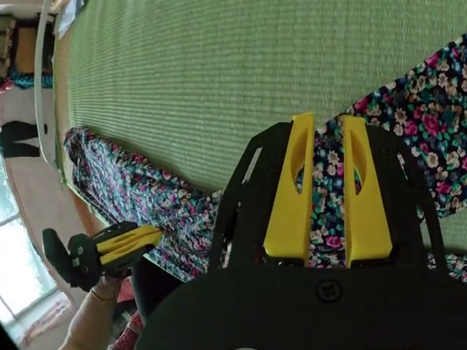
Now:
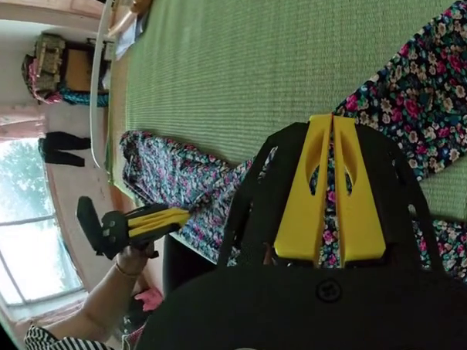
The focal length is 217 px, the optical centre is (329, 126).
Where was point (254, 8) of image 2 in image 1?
out of view
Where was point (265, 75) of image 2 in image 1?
[231, 70]
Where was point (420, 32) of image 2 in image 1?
[457, 40]
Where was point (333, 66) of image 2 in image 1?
[334, 66]
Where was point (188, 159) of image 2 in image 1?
[138, 174]
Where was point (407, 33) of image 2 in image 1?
[439, 35]
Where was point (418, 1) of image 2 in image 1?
out of view
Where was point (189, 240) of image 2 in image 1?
[154, 258]
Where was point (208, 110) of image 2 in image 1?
[156, 112]
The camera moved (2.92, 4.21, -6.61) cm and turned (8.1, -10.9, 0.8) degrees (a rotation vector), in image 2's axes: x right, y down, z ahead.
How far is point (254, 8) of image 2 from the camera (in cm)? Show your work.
In image 1: out of view, so can't triangulate
Estimated depth ≈ 26.7 cm
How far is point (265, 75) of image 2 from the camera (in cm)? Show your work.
In image 1: (231, 70)
Lens distortion: too large to triangulate
Estimated depth ≈ 26.1 cm
